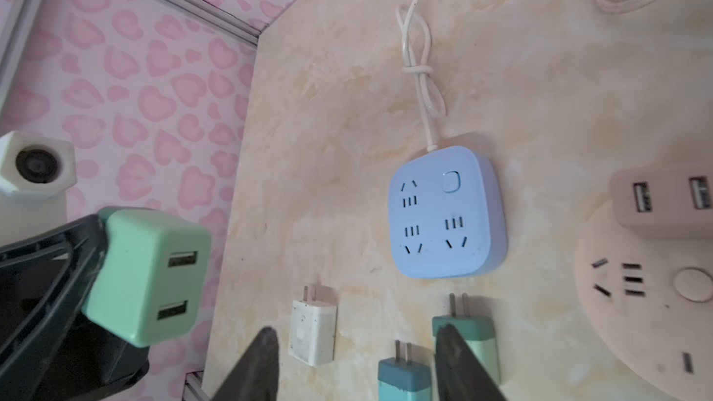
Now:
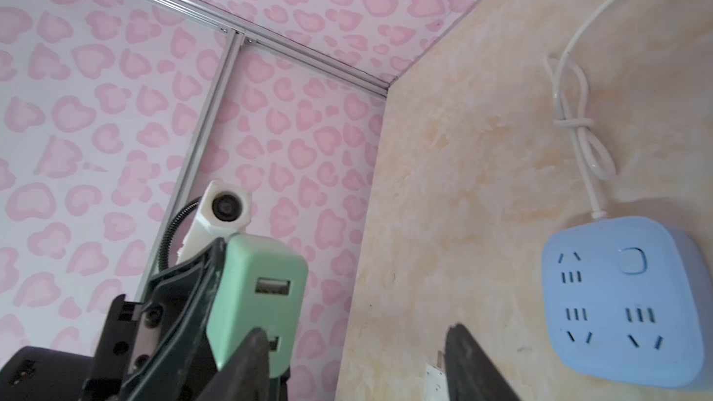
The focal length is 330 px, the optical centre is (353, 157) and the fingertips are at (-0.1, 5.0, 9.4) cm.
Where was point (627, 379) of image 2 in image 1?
[443, 274]
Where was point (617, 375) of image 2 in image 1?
[437, 273]
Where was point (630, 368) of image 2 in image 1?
[445, 265]
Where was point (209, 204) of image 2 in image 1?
[12, 162]
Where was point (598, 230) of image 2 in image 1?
[430, 159]
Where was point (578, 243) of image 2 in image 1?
[415, 172]
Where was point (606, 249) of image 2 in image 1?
[434, 175]
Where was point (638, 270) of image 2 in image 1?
[454, 188]
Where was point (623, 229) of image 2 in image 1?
[447, 157]
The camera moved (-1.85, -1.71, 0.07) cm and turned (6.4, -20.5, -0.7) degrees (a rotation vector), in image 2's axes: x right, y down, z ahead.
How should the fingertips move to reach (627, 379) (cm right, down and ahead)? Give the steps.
Match in image 1: (443, 274)
Lens distortion: small, but non-square pixels can throw off triangulation
Depth ≈ 20.4 cm
Right of the camera ≈ 17.1 cm
Down from the camera ≈ 12.9 cm
From the fingertips = (right, down, depth) - fingertips = (17.1, 12.9, 20.4) - (-0.1, 5.0, 9.4) = (17.2, 7.9, 11.0) cm
Between the fingers? no
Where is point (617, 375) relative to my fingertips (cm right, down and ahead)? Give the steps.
Match in image 1: (437, 273)
Lens distortion: small, but non-square pixels can throw off triangulation
Depth ≈ 20.9 cm
Right of the camera ≈ 16.9 cm
Down from the camera ≈ 13.0 cm
From the fingertips = (right, down, depth) - fingertips = (16.9, 13.0, 20.9) - (-0.1, 5.0, 9.4) = (17.0, 8.0, 11.5) cm
Between the fingers? no
